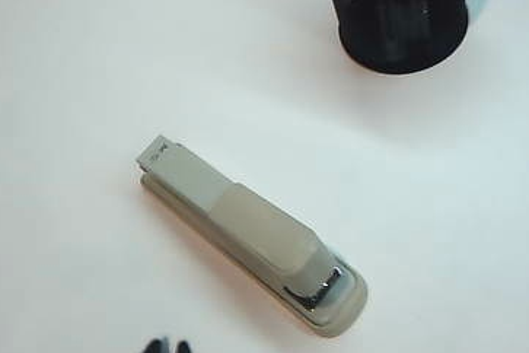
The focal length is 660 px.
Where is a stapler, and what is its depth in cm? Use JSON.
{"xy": [279, 251], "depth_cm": 31.7}
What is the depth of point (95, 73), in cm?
50.7
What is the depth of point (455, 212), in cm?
36.0
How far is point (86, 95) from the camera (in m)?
0.497
